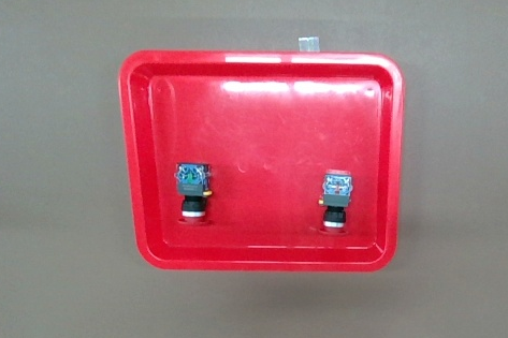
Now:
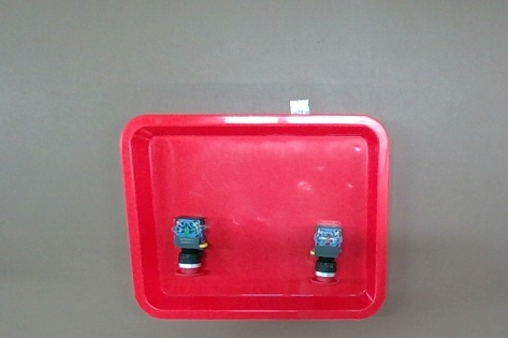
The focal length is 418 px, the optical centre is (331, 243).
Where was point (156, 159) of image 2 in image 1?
[157, 100]
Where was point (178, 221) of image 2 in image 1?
[181, 167]
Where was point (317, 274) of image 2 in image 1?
[325, 224]
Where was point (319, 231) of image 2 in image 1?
[328, 179]
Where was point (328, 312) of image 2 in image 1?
[335, 264]
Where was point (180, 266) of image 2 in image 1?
[184, 214]
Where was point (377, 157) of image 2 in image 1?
[391, 100]
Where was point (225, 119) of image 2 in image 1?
[229, 57]
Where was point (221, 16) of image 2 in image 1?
out of view
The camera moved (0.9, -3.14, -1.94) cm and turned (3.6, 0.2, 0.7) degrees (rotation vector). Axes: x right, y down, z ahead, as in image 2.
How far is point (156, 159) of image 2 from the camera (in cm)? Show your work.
Same point in image 1: (157, 100)
Lens distortion: small
With the camera's turn undone = (157, 100) rotated by (-3.6, -0.2, -0.7) degrees = (157, 131)
Parallax in y = 131 - 159 = -28 px
Pixels from centre = 131 - 243 = -112 px
Depth = (focal length * move down - pixels from centre * move ahead) / parallax = (418 * (-3.14) - (-112) * (-1.94)) / (-28) = (-1312.52 - 217.28) / (-28) = -1529.8 / (-28) = 54.6 cm
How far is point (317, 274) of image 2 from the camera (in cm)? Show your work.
Same point in image 1: (325, 224)
Lens distortion: small
With the camera's turn undone = (325, 224) rotated by (-3.6, -0.2, -0.7) degrees = (323, 250)
Parallax in y = 250 - 274 = -24 px
Pixels from centre = 250 - 243 = 7 px
Depth = (focal length * move down - pixels from centre * move ahead) / parallax = (418 * (-3.14) - 7 * (-1.94)) / (-24) = (-1312.52 - (-13.58)) / (-24) = -1298.94 / (-24) = 54.1 cm
